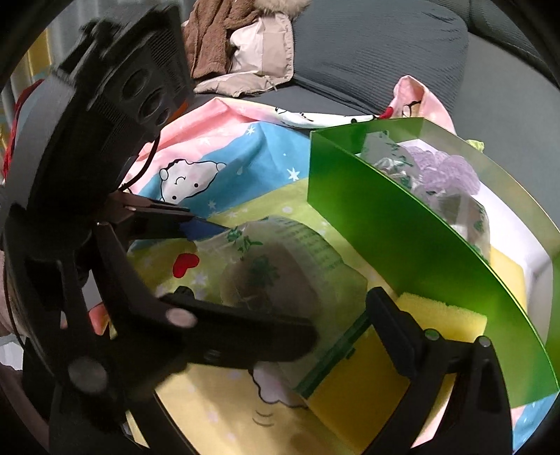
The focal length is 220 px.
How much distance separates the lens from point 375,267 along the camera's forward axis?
0.497 ft

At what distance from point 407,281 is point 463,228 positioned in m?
0.060

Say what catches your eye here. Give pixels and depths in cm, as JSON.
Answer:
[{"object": "box", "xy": [385, 217], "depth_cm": 12.3}]

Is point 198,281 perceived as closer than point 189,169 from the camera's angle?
Yes

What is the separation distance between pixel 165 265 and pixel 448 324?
0.686 ft

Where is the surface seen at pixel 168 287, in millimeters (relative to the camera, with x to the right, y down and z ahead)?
(-90, 48, 149)

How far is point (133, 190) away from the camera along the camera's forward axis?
19.9 centimetres

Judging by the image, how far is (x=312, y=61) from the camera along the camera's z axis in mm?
407

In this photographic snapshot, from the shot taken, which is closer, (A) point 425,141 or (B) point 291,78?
(A) point 425,141

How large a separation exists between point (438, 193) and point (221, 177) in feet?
0.708

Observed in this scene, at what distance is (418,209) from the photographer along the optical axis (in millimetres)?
97

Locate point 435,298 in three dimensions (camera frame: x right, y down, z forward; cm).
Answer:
(9.6, 4.4, 10.3)

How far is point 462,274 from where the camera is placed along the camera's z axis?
8.1 centimetres

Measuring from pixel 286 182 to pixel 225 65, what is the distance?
0.496 meters

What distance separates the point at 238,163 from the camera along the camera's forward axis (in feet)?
0.775

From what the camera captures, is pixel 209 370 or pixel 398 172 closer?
pixel 209 370

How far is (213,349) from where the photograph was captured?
0.160 ft

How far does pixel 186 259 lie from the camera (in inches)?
6.52
